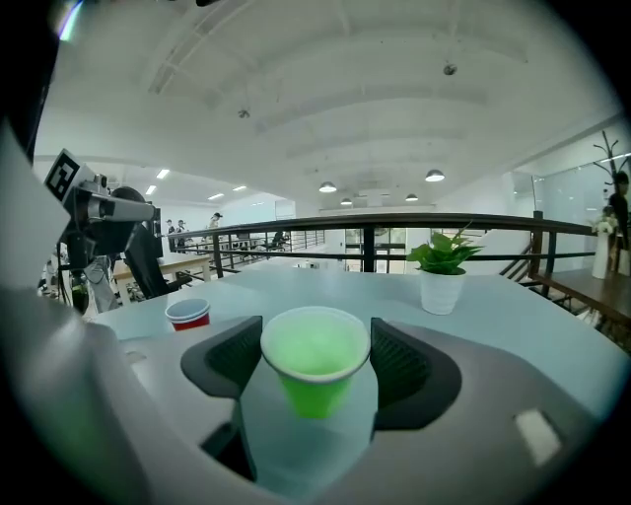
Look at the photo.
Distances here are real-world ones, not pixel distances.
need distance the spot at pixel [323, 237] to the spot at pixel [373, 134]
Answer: Approx. 18.7 ft
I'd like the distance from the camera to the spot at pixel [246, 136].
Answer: Approx. 10.2 ft
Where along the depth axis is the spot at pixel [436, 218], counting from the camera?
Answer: Approx. 2.1 ft
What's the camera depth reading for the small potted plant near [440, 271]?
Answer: Approx. 0.9 ft
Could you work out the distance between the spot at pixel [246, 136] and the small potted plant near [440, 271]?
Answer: Approx. 14.9 ft
